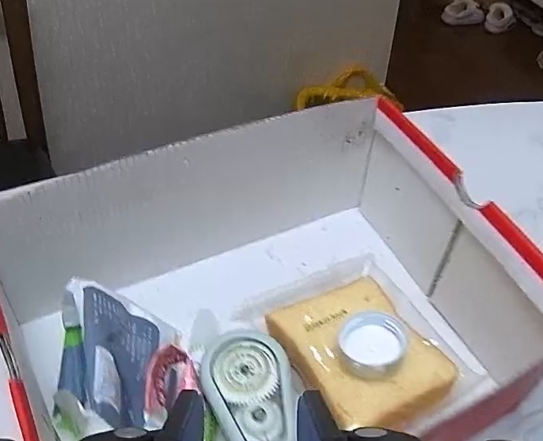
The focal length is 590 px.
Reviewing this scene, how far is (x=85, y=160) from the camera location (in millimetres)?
1267

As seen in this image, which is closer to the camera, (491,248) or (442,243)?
(491,248)

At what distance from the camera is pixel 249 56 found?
4.239 feet

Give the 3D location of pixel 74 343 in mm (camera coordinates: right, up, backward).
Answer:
(-110, -67, -311)

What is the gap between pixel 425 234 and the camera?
0.401m

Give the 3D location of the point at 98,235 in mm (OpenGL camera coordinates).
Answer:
(-108, -9, -361)

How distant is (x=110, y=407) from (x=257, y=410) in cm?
8.5

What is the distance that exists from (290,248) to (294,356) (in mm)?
107

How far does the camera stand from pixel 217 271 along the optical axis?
421 millimetres

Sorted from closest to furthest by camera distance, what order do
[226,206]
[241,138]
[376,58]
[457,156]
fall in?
1. [241,138]
2. [226,206]
3. [457,156]
4. [376,58]

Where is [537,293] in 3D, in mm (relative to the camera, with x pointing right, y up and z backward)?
(151, -39, -310)

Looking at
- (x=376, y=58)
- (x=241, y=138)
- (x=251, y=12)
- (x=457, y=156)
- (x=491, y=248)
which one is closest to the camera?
(x=491, y=248)

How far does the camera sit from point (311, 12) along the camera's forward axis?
128.4 cm

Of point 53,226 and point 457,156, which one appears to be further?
point 457,156

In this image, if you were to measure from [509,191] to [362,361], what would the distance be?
271mm

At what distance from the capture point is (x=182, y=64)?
4.030ft

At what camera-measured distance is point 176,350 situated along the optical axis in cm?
32.1

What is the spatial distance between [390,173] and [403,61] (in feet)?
6.334

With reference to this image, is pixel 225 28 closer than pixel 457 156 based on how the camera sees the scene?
No

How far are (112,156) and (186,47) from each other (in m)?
0.298

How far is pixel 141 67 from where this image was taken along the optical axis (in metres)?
1.186

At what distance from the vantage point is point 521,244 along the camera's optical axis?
1.037 ft

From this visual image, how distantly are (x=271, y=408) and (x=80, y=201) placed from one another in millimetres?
164
